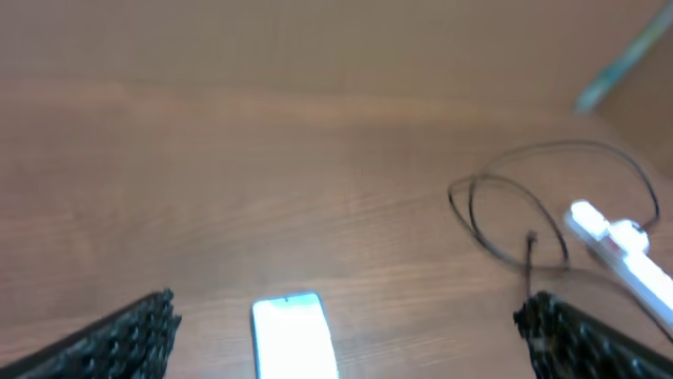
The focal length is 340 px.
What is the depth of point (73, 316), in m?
0.314
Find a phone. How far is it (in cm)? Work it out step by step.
Pixel: (290, 330)
Endpoints: (255, 342), (329, 334)
Span in the image = √((329 - 255)² + (342 - 334)²) = 74 px
Actual span ≈ 7.6 cm
Distance = focal length × actual span / span in the image = 340 × 7.6 / 74 = 34.9 cm
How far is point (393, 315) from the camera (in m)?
0.396
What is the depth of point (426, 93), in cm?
73.3
